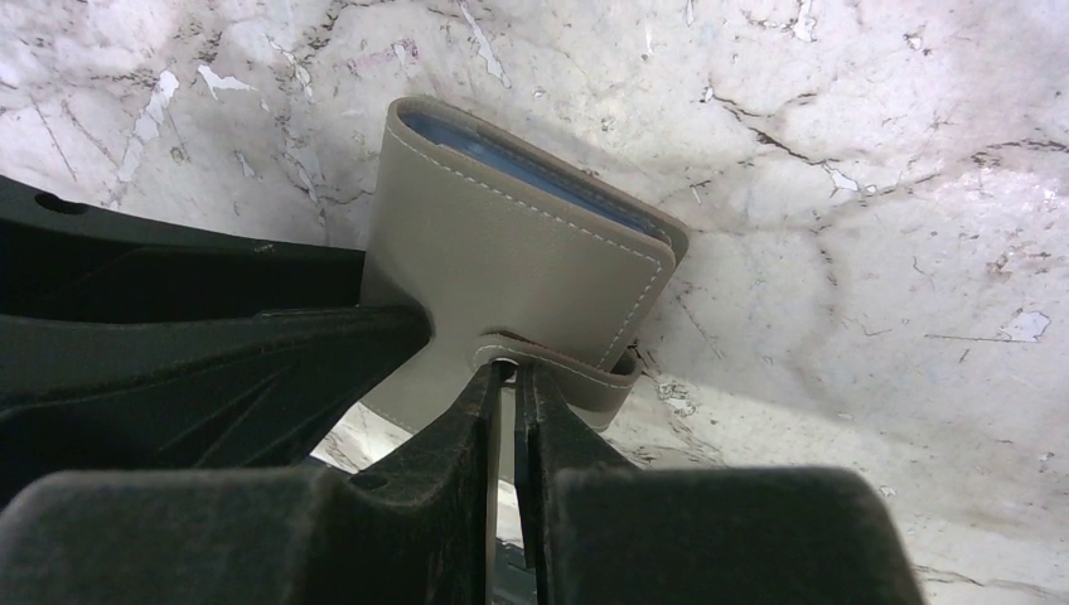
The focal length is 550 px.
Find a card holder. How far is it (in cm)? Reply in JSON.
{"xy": [532, 257], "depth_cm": 12.8}
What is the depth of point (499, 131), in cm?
13.1
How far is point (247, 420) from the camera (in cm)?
13.0
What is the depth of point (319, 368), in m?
0.14
